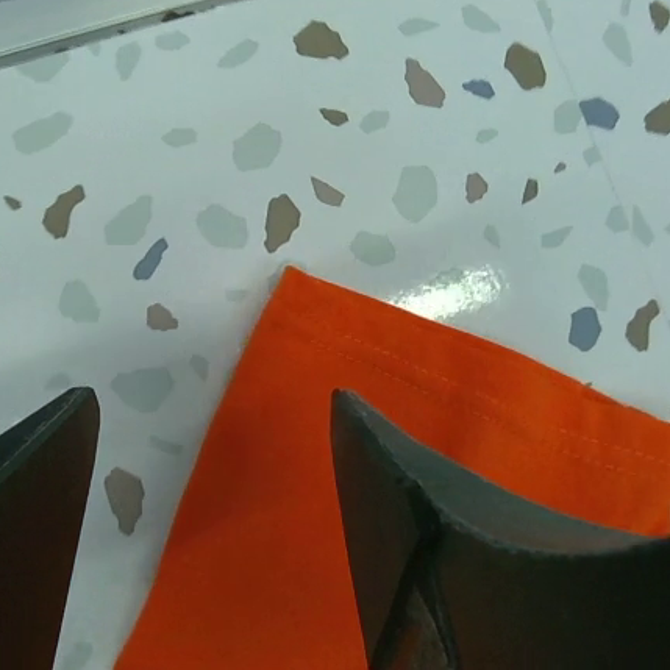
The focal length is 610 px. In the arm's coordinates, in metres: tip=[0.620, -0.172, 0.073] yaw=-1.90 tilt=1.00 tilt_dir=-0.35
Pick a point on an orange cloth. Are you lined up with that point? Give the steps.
Orange cloth: pixel (252, 592)
Where the gripper would land if lowered straight down: (212, 400)
Offset right in the image ≈ 0.013 m
Offset up in the image ≈ -0.060 m
Image right, in the arm's axes = (cos(yaw), sin(yaw)) = (cos(-1.90), sin(-1.90)) = (-0.323, -0.946)
Image up, in the arm's axes = (-sin(yaw), cos(yaw)) = (0.946, -0.323)
Move = offset right × image right + offset up × image up = 0.013 × (-0.323, -0.946) + (-0.060) × (0.946, -0.323) = (-0.061, 0.007) m
Target = tip + move = (0.620, -0.172) + (-0.061, 0.007) = (0.559, -0.165) m
Distance to move = √((-0.061)² + 0.007²) = 0.061 m
Lined up (within 0.02 m)? 0.061 ≥ 0.02, so no
